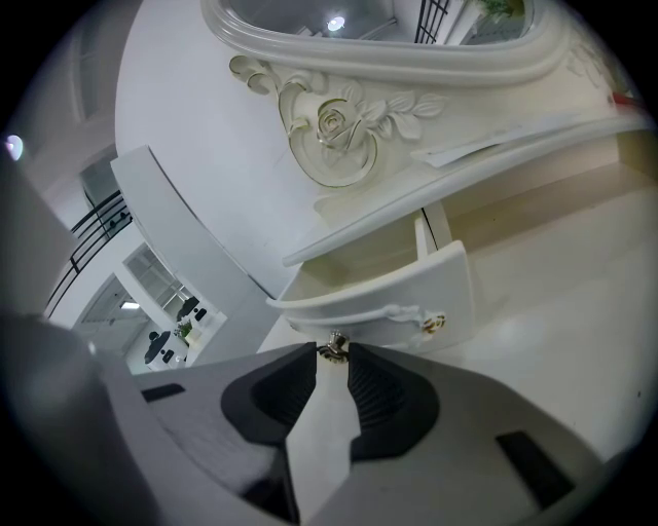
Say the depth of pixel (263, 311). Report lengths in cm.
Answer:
approximately 84.0 cm
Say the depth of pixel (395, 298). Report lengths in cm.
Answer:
approximately 8.4 cm
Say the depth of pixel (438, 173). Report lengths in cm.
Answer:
approximately 7.6 cm
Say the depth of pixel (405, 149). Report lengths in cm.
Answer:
approximately 15.5 cm
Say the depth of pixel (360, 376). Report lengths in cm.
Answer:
approximately 8.7 cm
